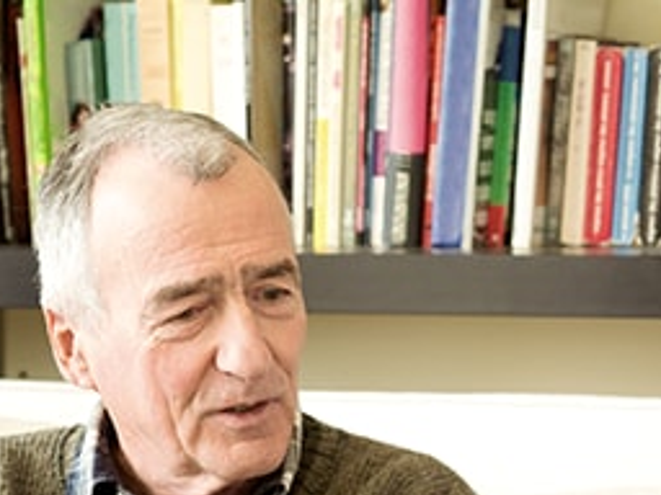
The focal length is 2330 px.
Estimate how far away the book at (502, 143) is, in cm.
266.8
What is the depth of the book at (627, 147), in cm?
266.0
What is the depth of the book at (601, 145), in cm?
266.6
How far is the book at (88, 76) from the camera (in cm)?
281.8
